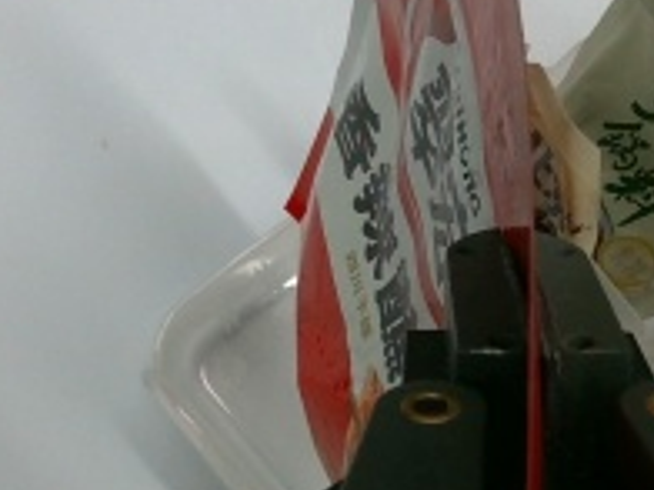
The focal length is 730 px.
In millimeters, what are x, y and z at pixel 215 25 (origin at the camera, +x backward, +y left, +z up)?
(-383, 55, 113)

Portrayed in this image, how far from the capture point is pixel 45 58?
367 millimetres

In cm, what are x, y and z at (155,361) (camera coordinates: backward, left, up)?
(-33.1, 7.3, -5.1)

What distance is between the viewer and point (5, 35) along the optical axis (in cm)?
36.7

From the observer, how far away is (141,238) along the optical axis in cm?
34.7

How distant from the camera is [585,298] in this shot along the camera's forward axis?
8.5 centimetres

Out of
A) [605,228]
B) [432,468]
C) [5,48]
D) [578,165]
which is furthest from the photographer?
[5,48]

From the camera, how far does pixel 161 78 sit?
37.1cm

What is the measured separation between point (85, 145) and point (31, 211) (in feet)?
0.126

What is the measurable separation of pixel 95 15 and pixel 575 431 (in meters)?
0.359

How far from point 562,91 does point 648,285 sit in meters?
0.096

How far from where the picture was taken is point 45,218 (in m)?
0.344

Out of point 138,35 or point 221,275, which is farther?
point 138,35

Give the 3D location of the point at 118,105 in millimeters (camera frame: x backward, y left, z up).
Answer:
(-365, 97, 67)

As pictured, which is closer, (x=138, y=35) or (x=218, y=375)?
(x=218, y=375)

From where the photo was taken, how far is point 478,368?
0.078 m

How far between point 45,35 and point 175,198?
0.102 meters

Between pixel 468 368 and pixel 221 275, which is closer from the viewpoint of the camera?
pixel 468 368

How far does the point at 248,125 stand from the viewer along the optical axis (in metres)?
0.370

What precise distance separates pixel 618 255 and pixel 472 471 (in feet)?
0.908

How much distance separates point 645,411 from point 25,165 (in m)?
0.332

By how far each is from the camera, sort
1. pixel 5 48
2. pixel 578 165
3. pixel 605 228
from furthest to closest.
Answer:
pixel 5 48, pixel 605 228, pixel 578 165

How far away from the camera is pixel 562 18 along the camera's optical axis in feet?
1.351
